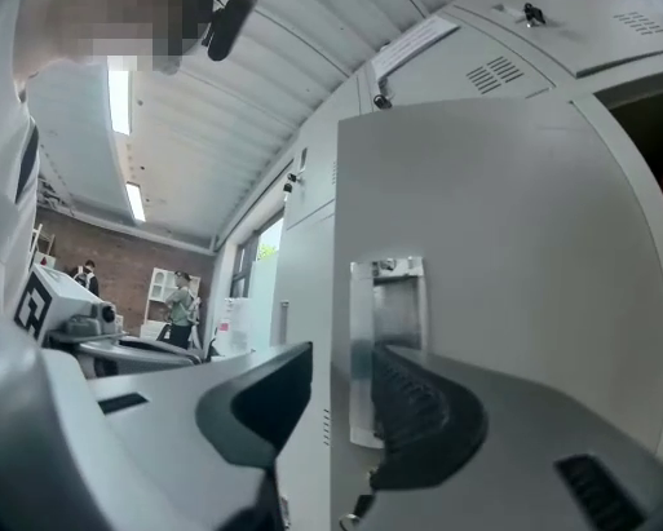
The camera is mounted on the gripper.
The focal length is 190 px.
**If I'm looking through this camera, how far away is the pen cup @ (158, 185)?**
Pen cup not found.

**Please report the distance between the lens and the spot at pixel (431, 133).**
121 mm.

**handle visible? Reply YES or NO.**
YES.

